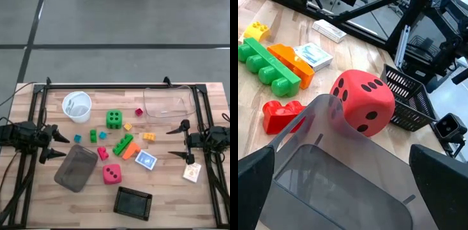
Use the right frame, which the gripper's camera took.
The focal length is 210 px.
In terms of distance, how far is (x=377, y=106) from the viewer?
11.92 inches

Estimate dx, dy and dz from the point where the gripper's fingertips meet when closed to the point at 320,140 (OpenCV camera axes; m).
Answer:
(-0.040, 0.015, 0.168)

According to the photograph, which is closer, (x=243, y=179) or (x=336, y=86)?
(x=243, y=179)

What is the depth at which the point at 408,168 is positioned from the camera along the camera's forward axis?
0.262m

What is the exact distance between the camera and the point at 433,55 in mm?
901

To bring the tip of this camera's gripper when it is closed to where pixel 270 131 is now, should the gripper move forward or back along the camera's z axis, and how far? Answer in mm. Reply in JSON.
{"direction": "forward", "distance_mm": 146}

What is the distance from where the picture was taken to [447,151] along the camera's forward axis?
459 millimetres

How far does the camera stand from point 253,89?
304mm

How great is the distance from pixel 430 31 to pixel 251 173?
230.0 cm

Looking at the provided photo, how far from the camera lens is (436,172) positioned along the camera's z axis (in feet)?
0.294

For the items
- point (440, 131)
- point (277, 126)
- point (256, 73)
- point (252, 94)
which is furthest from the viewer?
point (440, 131)

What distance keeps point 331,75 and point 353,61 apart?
142 mm

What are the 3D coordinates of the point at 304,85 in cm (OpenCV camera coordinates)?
(-8.8, -5.2, 36.2)

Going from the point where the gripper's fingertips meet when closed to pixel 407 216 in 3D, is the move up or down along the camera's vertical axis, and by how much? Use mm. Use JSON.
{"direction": "down", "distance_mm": 114}

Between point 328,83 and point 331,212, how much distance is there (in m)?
0.262

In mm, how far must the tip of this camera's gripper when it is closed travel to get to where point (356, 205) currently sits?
169

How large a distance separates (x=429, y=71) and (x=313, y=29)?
50.2 centimetres

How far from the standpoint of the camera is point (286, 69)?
32.4cm

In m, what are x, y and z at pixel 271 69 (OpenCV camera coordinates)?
(-0.129, -0.073, 0.314)

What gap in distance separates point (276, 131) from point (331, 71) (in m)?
0.247

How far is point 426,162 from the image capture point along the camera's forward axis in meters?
0.097

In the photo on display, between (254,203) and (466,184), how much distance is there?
0.078 metres

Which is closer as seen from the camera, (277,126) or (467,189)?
(467,189)

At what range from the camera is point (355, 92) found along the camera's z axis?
291mm

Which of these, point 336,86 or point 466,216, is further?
point 336,86

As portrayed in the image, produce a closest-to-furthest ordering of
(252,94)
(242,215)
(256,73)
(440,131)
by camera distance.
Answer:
(242,215), (252,94), (256,73), (440,131)

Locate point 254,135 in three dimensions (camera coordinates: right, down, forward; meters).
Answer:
(-0.124, 0.026, 0.246)
